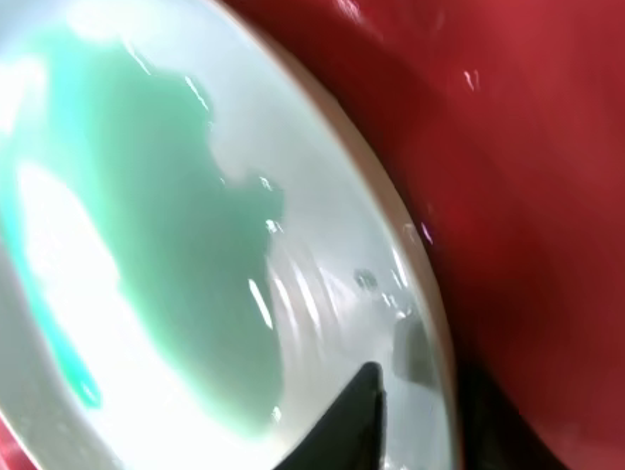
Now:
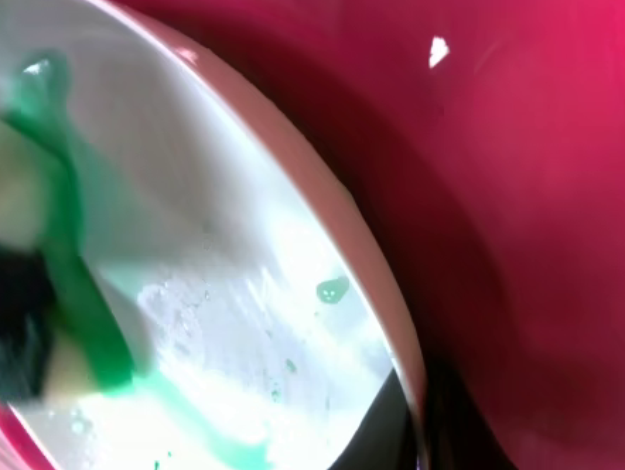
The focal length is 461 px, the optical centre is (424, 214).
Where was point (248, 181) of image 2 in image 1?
[344, 186]
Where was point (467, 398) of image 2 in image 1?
on the gripper
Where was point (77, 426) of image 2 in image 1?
out of view
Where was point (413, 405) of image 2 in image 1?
on the gripper
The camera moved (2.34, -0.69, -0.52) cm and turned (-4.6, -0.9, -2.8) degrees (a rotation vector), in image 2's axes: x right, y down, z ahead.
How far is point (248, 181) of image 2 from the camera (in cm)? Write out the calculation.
Same point in image 1: (344, 186)
Lens distortion: small
Without the rotation = (344, 186) rotated by (4.6, 0.9, 2.8) degrees = (353, 145)
Shift in x = 353 - 248 = 105 px
Pixels from centre = 353 - 424 = -71 px
Depth = (focal length * move right - pixels from centre * move ahead) / shift = (461 * 2.34 - (-71) * (-0.52)) / 105 = (1078.74 - 36.92) / 105 = 1041.82 / 105 = 9.9 cm
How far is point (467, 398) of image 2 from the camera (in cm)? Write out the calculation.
Same point in image 1: it moves with the camera, so can't triangulate
Estimated depth ≈ 7.5 cm
